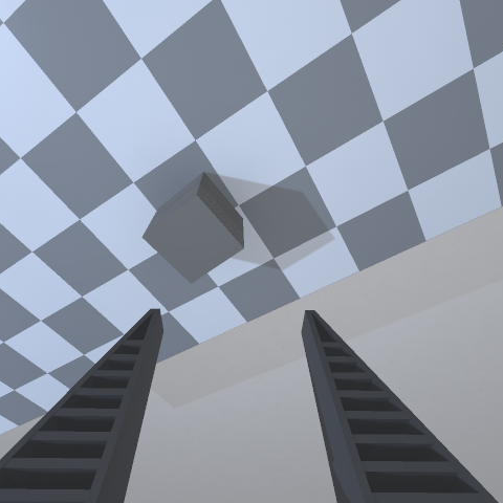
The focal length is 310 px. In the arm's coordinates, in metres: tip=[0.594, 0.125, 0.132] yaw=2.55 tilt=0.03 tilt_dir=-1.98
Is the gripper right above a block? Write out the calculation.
Block: at (196, 230)
Going straight down, the gripper lands at: (234, 240)
Gap right in the image ≈ -0.018 m
Gap up in the image ≈ 0.024 m
Image right, in the arm's axes = (cos(yaw), sin(yaw)) = (cos(2.55), sin(2.55)) = (-0.830, 0.558)
Image up, in the arm's axes = (-sin(yaw), cos(yaw)) = (-0.558, -0.830)
Move = gap right · image right + gap up · image up = -0.018 · (-0.830, 0.558) + 0.024 · (-0.558, -0.830) = (0.002, -0.030) m
Target = tip + move = (0.594, 0.125) + (0.002, -0.030) = (0.596, 0.095) m
Distance to move = √(0.002² + (-0.030)²) = 0.030 m
Lined up (within 0.02 m)? 0.030 ≥ 0.02, so no
